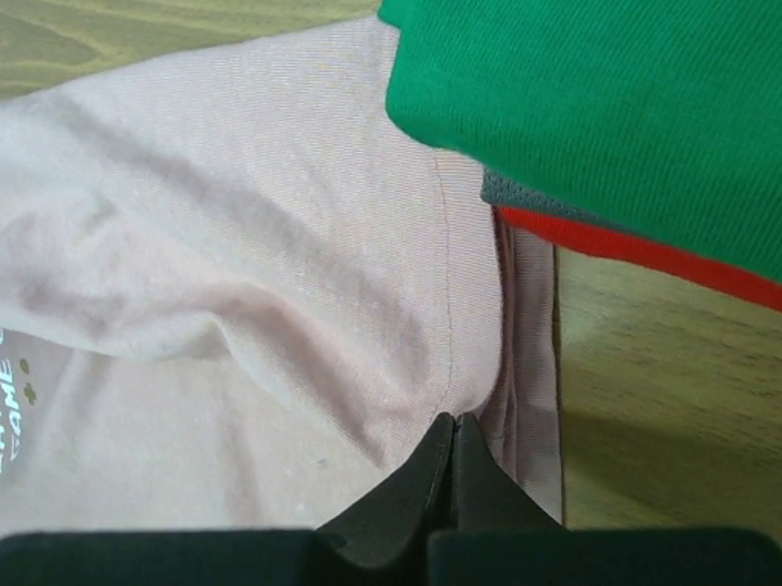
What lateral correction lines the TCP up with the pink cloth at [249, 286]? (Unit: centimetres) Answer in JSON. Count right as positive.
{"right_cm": -6.5}
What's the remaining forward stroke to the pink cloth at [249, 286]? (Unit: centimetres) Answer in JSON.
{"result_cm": 5.4}
